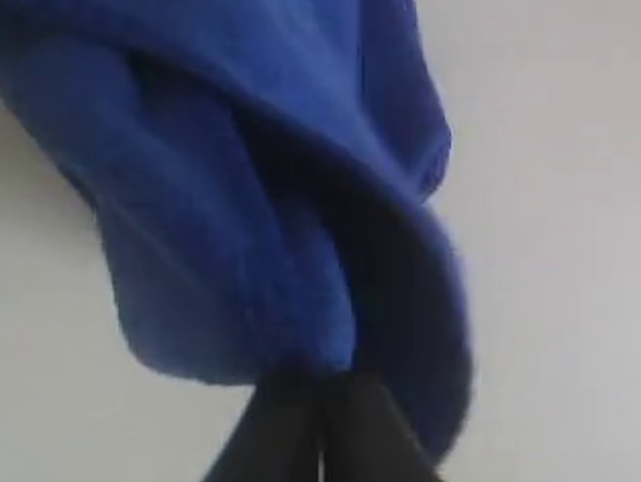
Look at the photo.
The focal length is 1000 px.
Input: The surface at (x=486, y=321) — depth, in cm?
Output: 36.5 centimetres.
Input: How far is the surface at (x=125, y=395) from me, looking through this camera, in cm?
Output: 34.2 centimetres.
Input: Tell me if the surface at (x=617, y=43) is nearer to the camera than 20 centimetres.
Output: No.
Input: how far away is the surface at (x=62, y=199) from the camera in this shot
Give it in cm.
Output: 32.8 centimetres.
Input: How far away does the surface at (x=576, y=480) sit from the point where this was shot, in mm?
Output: 381 millimetres.
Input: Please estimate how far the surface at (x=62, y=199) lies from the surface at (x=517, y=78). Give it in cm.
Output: 16.2 centimetres.
